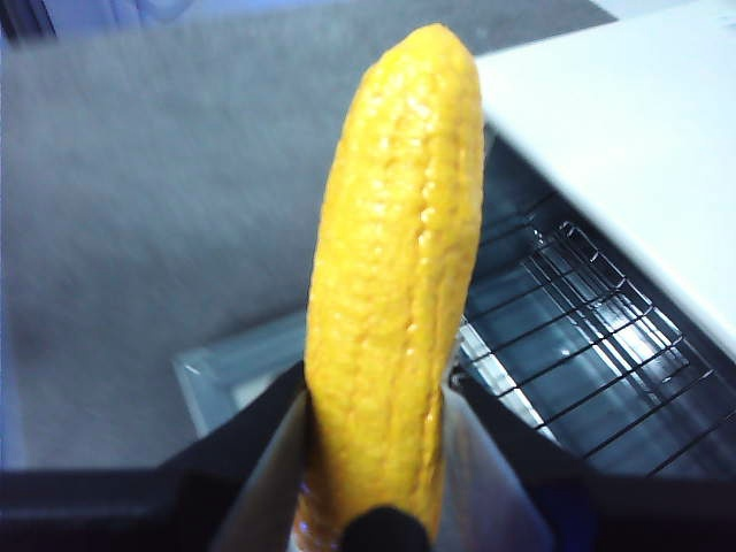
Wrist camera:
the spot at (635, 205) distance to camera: 19.2cm
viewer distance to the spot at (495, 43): 63.2cm
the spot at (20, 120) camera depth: 45.6cm
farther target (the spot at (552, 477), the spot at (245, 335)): The spot at (245, 335)
